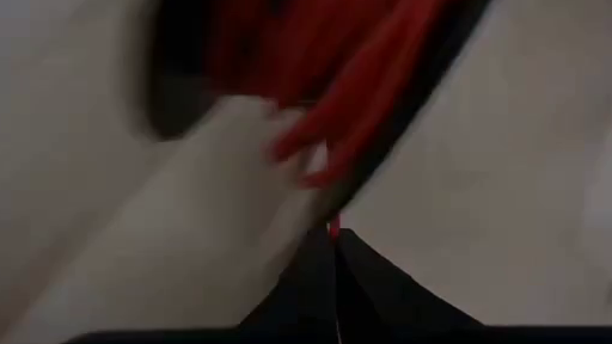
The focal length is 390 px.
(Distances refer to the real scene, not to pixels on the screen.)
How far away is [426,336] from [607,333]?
0.019 m

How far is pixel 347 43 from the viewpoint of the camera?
0.345 ft

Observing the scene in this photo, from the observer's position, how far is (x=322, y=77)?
10.6cm

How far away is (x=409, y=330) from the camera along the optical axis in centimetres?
5.5

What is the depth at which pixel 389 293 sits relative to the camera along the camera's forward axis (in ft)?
0.223

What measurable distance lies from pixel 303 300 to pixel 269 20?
7.3 centimetres

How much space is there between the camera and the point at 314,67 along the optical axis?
106mm

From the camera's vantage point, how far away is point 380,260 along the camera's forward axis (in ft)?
0.267

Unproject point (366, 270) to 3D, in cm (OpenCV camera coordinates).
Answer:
(1.2, 2.0, 7.8)

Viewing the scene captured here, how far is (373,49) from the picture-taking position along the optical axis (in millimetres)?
104

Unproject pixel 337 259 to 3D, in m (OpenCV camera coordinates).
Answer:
(0.007, 0.020, 0.086)

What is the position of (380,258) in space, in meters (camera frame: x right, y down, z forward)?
(0.016, 0.019, 0.083)

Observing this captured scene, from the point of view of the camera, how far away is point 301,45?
105 millimetres

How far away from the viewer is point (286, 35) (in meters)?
0.104
